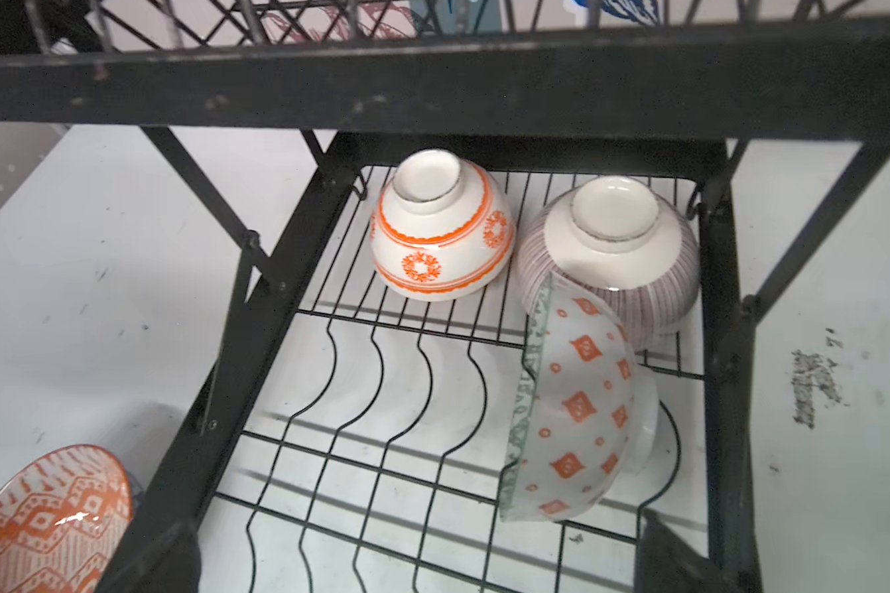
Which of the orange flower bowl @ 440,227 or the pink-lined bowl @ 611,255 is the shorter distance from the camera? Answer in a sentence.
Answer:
When the orange flower bowl @ 440,227 and the pink-lined bowl @ 611,255 are compared by distance to the camera, the closer is the pink-lined bowl.
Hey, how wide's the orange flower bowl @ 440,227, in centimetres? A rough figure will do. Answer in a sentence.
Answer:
The orange flower bowl @ 440,227 has a width of 10cm.
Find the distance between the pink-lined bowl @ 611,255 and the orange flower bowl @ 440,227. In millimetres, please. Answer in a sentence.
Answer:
Taking depth into account, the pink-lined bowl @ 611,255 and the orange flower bowl @ 440,227 are 104mm apart.
